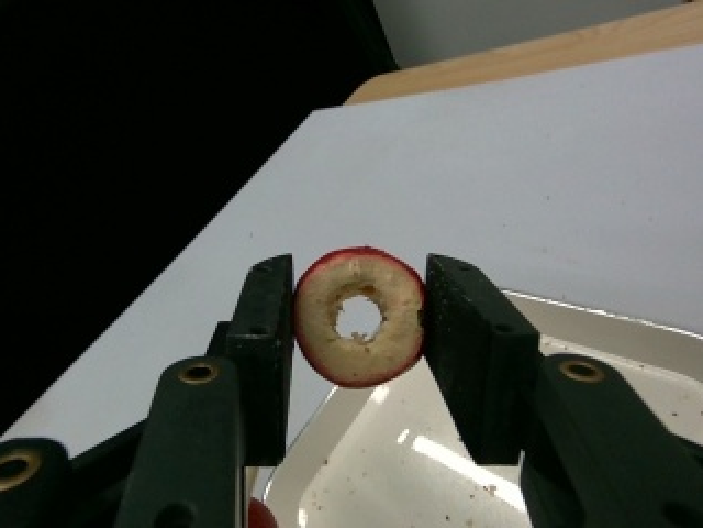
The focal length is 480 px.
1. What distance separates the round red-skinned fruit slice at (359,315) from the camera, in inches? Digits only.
12
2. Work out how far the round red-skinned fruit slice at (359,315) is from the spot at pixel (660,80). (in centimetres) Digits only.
23
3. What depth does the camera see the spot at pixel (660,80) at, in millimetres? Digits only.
299
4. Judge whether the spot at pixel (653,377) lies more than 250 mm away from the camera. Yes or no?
No
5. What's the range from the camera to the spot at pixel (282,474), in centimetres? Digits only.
22
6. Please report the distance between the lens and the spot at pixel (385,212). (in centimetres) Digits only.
36
